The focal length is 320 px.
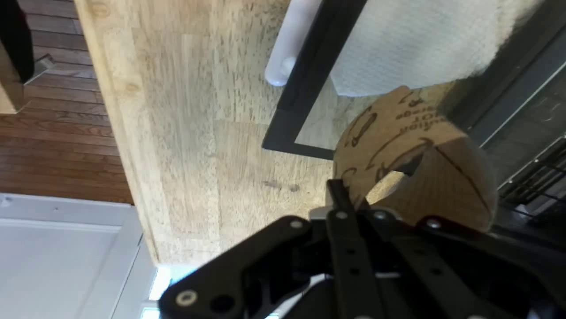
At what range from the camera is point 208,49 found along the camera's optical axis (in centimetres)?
27.9

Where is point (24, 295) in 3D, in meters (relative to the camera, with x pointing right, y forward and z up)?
(-1.321, 1.640, -0.671)

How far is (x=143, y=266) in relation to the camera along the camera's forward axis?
1.813 m

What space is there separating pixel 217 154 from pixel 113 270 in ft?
5.812

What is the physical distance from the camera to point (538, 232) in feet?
1.058

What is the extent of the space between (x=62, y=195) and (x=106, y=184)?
30.1 centimetres

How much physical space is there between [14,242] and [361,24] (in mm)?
2278

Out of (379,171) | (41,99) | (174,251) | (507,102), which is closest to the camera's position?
(379,171)

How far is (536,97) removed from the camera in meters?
0.257

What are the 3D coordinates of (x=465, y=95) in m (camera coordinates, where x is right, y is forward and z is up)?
(0.151, 0.274, 0.056)

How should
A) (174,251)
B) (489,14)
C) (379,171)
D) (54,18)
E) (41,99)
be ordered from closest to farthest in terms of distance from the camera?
(379,171) < (489,14) < (174,251) < (54,18) < (41,99)

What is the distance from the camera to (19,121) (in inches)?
58.85

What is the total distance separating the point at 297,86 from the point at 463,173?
128 millimetres

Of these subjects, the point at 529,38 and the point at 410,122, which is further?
the point at 529,38

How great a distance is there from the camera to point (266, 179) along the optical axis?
1.248 feet

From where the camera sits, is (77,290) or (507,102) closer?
(507,102)

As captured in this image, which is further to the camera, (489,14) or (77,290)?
(77,290)

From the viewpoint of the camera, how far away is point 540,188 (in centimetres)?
32.4

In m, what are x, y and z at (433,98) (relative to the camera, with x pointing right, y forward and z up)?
(0.138, 0.304, 0.060)

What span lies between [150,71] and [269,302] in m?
0.251

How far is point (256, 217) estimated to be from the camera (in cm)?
42.7

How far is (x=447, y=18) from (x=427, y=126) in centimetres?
15.2

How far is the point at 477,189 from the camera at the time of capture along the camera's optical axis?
0.150 meters
